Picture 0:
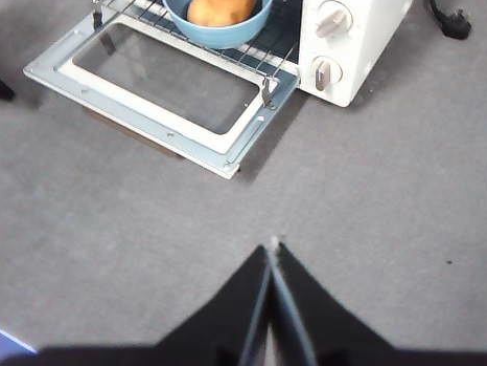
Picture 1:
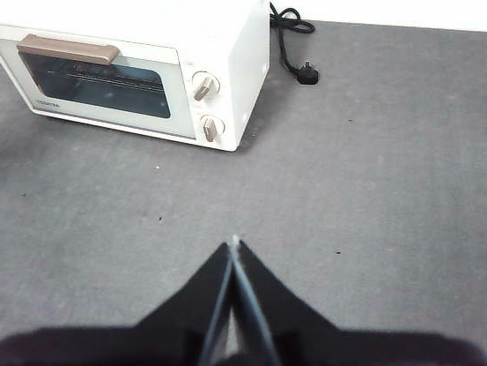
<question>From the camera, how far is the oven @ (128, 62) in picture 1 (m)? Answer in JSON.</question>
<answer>{"result_m": 0.507}</answer>
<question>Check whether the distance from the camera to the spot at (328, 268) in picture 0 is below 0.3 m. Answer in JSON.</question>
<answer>{"result": false}</answer>
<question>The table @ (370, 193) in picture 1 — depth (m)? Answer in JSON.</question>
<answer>{"result_m": 0.571}</answer>
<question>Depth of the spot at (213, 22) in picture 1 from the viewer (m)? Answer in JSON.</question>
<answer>{"result_m": 0.486}</answer>
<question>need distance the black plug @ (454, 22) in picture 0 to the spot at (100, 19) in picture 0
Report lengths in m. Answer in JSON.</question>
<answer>{"result_m": 0.478}</answer>
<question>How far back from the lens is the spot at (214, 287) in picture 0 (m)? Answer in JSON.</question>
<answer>{"result_m": 0.484}</answer>
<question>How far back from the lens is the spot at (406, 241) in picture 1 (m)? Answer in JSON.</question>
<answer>{"result_m": 0.526}</answer>
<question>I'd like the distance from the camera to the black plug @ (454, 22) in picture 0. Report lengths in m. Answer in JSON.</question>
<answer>{"result_m": 0.629}</answer>
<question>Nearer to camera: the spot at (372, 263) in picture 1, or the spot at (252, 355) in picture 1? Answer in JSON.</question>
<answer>{"result": "spot at (252, 355) in picture 1"}</answer>
